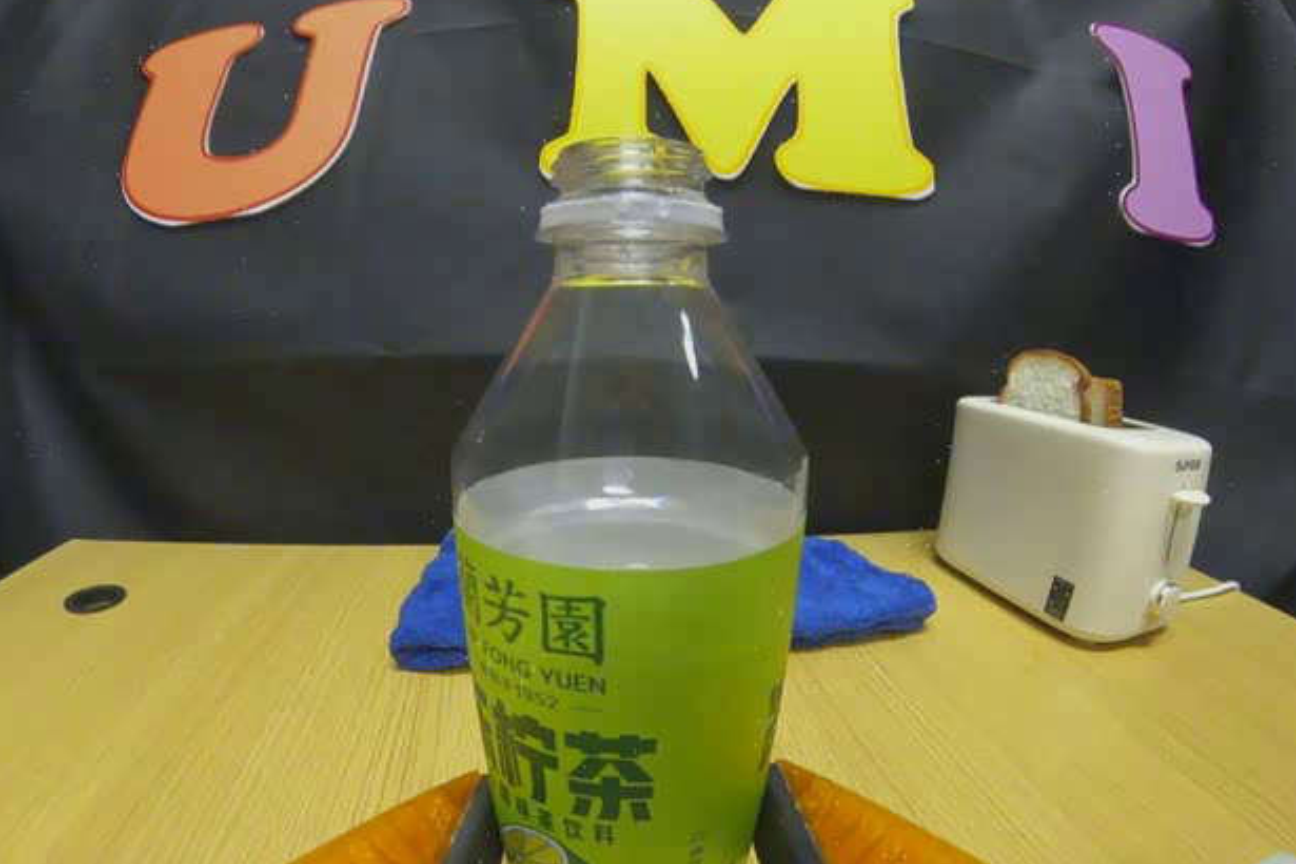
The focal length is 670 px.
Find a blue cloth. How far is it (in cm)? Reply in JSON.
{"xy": [867, 601], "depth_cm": 39.7}
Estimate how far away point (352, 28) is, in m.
0.440
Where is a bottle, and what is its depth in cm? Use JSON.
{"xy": [633, 458], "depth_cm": 9.2}
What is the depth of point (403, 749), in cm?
28.9
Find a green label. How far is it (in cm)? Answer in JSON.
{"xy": [624, 658], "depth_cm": 9.1}
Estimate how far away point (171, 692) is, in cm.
31.1
